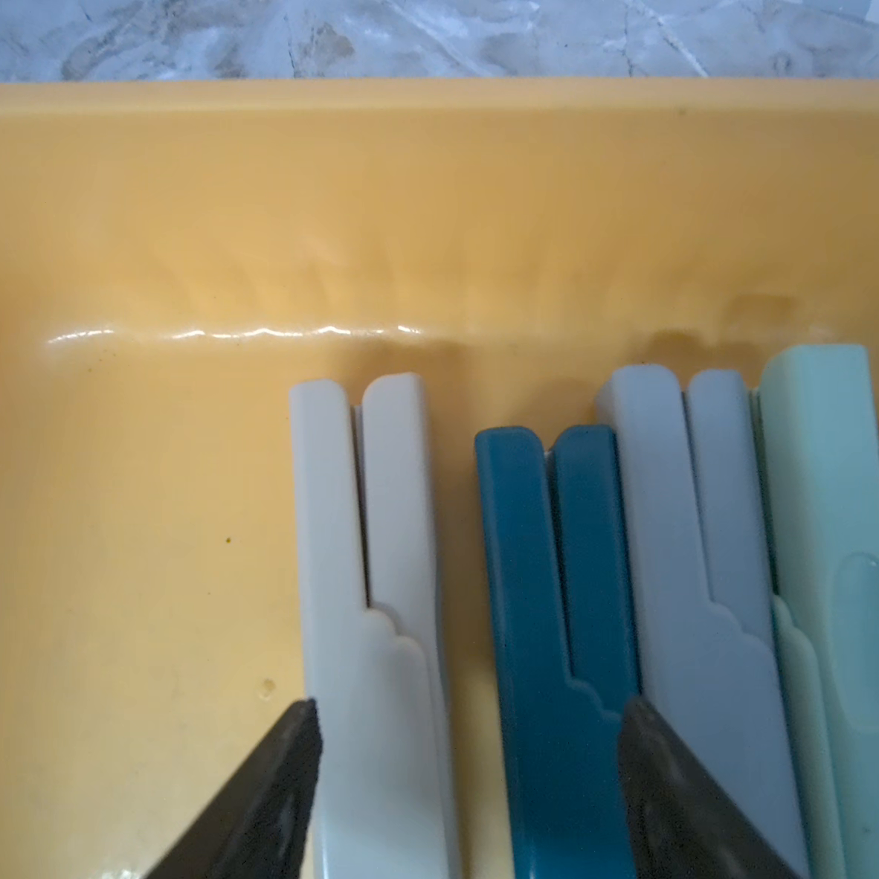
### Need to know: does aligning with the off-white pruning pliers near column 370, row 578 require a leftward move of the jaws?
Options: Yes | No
Yes

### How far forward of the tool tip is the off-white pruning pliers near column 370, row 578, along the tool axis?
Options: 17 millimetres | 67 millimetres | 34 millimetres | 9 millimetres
34 millimetres

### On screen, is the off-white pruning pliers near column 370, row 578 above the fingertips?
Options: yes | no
yes

